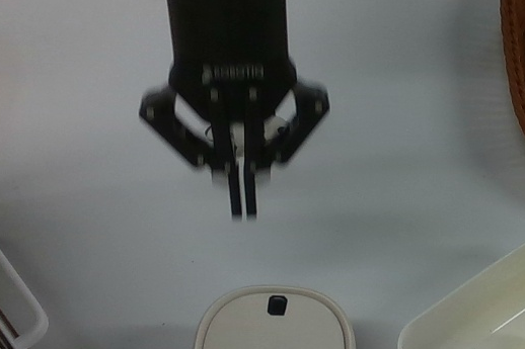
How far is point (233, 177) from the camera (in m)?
0.63
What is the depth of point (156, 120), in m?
0.60
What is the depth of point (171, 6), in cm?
55.8
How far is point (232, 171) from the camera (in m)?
0.63
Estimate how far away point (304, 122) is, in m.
0.61
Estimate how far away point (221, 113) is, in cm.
59.8
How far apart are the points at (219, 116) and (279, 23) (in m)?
0.08
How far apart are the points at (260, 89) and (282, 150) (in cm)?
5.0
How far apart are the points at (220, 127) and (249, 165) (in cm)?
3.7
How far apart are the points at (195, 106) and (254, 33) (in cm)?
7.4
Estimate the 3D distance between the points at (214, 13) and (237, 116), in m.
0.08
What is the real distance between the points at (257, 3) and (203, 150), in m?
0.12
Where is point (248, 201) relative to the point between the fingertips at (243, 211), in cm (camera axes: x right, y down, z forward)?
0.6, -0.7, -1.6
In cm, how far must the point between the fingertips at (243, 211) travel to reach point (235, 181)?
3.3
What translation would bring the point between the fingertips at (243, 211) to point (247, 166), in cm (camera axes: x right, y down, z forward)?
0.7, -3.0, -3.3
